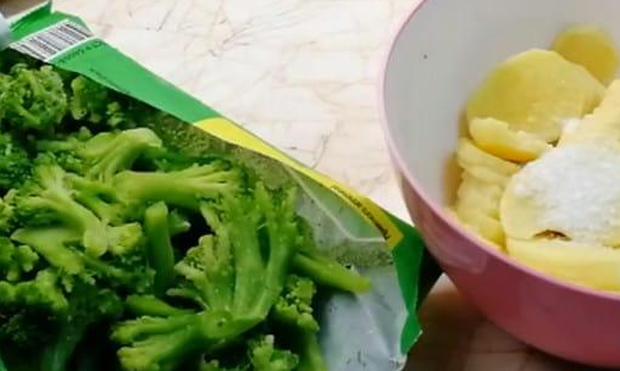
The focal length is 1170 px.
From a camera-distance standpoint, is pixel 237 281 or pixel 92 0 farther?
pixel 92 0

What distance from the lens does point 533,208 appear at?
56cm

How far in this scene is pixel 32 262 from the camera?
0.53 meters

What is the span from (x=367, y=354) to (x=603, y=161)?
0.48ft

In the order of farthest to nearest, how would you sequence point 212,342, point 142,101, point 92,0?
point 92,0
point 142,101
point 212,342

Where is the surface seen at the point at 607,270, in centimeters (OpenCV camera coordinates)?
(13, 4, 53)

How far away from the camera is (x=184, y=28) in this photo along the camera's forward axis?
836 mm

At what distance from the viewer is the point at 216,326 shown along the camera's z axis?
526 mm

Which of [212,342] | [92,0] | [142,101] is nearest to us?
[212,342]

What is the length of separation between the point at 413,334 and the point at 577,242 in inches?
3.4

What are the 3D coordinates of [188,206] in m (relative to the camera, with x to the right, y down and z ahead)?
(-0.06, 0.01, 0.58)

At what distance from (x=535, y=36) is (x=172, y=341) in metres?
0.28

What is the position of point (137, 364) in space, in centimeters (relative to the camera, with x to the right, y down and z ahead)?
(-8, 8, 51)

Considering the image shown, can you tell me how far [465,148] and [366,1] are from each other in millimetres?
273

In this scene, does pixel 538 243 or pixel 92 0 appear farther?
pixel 92 0

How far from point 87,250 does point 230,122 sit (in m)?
0.13

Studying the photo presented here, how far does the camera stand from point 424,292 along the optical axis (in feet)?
1.90

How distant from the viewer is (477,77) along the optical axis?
651mm

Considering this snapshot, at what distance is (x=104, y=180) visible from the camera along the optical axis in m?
0.59

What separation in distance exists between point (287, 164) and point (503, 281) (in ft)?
0.44

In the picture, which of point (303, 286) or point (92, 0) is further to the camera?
point (92, 0)

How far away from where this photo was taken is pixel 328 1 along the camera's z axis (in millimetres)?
861

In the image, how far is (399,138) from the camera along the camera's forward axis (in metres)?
0.58
